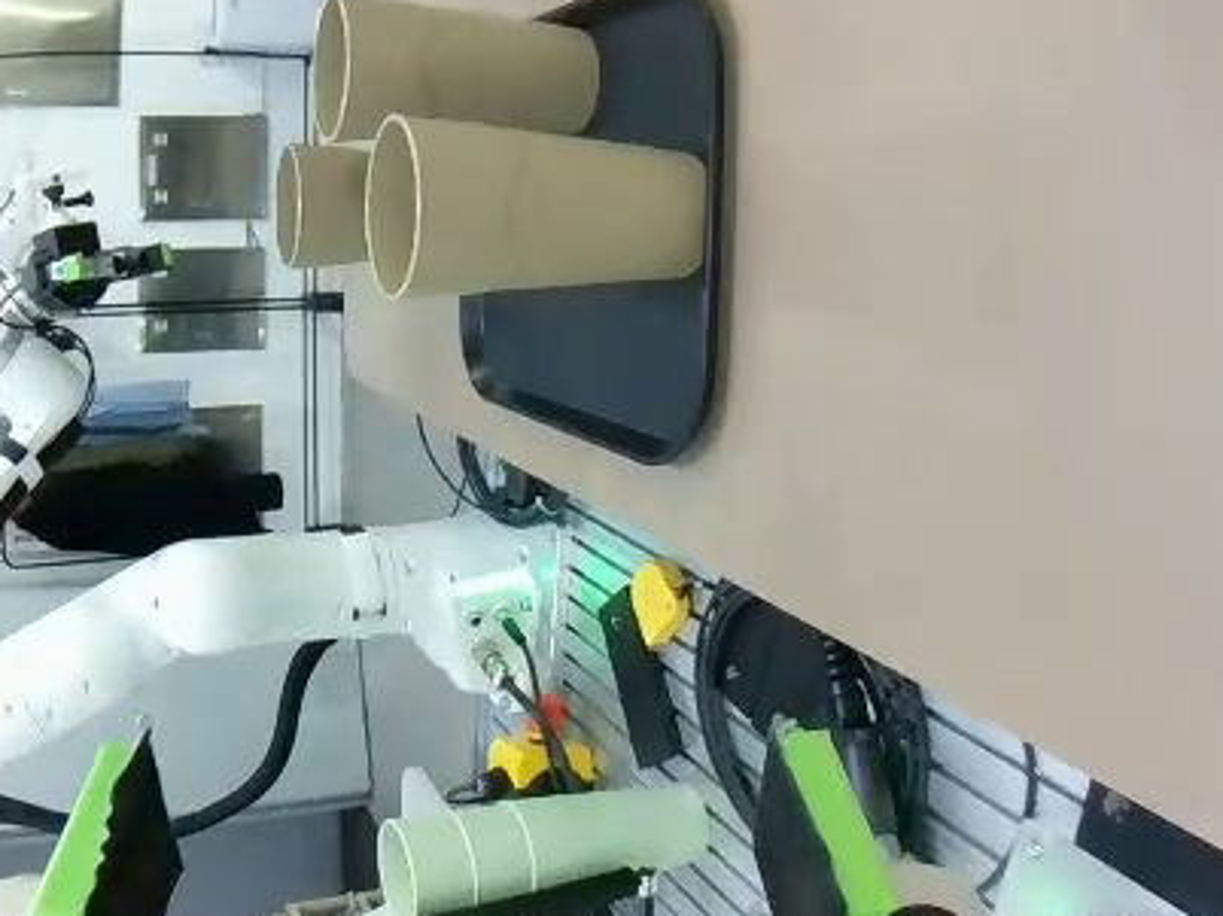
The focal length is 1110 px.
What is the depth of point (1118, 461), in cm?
31.7
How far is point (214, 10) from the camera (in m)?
4.11
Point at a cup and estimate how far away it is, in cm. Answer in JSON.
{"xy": [390, 59], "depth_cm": 57.1}
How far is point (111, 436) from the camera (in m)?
4.12
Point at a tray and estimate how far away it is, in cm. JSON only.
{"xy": [606, 363], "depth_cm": 64.5}
